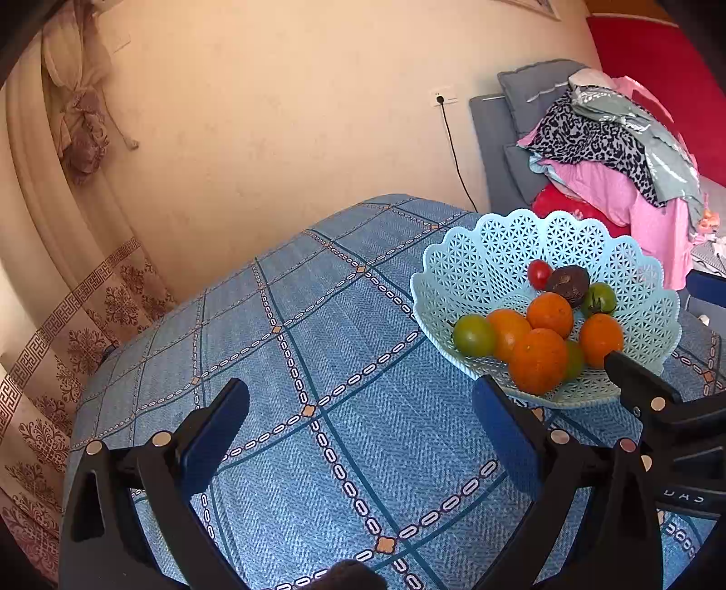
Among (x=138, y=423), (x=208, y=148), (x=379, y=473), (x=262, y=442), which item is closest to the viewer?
(x=379, y=473)

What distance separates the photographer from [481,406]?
9.5 cm

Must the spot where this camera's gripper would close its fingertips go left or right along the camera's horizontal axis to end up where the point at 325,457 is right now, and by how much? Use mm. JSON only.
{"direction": "left", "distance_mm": 26}

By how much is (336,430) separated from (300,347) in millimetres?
109

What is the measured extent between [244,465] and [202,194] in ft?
3.514

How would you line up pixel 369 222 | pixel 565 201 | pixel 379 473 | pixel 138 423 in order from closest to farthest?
pixel 379 473 → pixel 138 423 → pixel 369 222 → pixel 565 201

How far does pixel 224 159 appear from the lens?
906mm

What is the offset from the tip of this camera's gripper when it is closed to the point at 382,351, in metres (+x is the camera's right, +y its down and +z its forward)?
(0.020, 0.011, 0.115)

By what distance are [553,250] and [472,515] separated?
0.243m

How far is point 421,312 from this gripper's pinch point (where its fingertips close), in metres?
0.072

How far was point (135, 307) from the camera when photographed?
0.653m

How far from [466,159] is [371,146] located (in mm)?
562

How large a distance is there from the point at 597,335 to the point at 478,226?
15.5 centimetres

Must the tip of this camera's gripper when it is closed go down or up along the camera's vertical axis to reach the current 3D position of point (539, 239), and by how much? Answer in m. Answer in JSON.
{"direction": "up", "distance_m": 0.095}

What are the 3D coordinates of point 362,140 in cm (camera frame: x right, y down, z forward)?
(0.9, -69.3, 108.0)

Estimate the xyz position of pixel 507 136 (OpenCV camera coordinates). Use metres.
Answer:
(0.790, -0.870, 1.152)

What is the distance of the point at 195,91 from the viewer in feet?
2.356

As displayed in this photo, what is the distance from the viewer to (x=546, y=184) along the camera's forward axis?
3.586 ft

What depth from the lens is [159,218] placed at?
0.888m

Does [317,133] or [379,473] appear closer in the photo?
[379,473]

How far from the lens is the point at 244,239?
108.5 cm

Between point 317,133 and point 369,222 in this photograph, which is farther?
point 317,133

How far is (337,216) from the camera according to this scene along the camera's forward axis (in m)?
0.553

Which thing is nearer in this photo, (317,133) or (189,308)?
(189,308)

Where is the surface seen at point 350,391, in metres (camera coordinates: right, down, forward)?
(-0.008, 0.076, 0.223)

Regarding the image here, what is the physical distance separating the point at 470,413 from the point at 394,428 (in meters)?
0.055

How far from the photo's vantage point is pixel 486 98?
3.539 ft
